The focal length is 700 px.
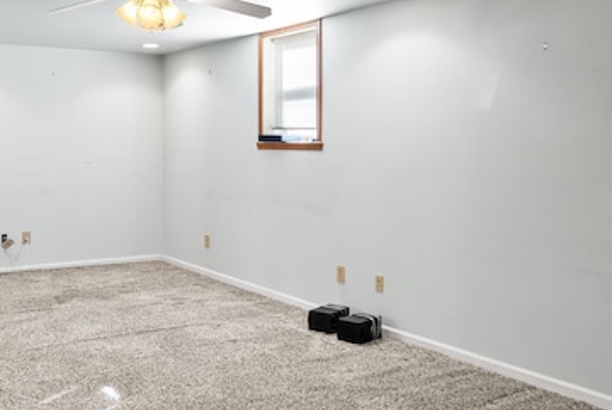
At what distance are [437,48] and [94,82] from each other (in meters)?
4.05

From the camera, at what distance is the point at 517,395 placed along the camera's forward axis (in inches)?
155

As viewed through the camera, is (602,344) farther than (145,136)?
No

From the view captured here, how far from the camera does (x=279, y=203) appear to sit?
5.96 metres

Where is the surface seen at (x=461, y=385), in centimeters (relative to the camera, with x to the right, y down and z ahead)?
(83, 97, 405)

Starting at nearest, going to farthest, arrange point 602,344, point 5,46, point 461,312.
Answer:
point 602,344, point 461,312, point 5,46

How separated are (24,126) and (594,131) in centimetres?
526

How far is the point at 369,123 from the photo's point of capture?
5.02 meters

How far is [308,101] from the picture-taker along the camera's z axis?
226 inches

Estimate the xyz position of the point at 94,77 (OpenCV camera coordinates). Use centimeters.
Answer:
(-225, -135, 711)

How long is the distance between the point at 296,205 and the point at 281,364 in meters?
1.81

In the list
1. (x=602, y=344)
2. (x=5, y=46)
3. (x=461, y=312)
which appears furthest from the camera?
(x=5, y=46)

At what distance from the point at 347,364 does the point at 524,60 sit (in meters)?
2.03

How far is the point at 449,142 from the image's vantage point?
449 cm

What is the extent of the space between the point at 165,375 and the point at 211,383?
293 millimetres

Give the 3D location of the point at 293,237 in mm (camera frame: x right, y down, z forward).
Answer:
(-114, 260, 5806)

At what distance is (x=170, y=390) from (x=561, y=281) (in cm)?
216

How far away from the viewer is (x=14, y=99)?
6.64 metres

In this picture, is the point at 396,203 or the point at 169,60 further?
the point at 169,60

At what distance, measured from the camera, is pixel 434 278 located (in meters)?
4.66

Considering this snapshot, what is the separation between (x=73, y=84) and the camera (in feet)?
22.9

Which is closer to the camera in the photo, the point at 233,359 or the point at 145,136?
the point at 233,359

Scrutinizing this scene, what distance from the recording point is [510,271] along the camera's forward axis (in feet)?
13.8
